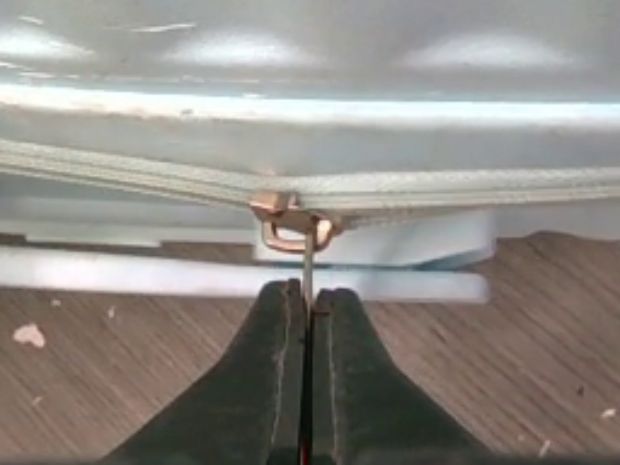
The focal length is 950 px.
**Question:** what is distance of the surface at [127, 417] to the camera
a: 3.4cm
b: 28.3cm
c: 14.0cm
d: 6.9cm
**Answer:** b

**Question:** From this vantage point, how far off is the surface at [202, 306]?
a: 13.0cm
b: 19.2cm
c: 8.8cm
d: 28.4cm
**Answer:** d

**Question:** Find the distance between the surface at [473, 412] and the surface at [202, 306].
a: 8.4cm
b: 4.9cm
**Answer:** a

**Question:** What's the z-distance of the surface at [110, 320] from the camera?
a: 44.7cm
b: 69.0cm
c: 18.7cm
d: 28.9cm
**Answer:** d

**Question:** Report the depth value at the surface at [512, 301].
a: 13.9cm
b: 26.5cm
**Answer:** b

